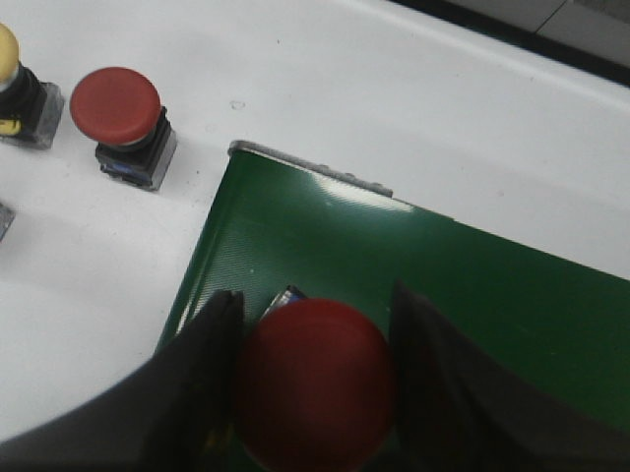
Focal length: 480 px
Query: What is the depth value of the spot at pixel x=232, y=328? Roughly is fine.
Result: It's roughly 11 cm from the lens.
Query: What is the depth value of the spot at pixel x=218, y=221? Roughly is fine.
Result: It's roughly 22 cm from the lens.
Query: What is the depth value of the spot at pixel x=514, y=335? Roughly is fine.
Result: It's roughly 22 cm from the lens.
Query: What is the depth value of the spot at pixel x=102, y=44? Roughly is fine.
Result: It's roughly 30 cm from the lens.
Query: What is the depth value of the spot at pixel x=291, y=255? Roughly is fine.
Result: It's roughly 22 cm from the lens.
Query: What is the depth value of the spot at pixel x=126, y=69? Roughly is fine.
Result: It's roughly 22 cm from the lens.
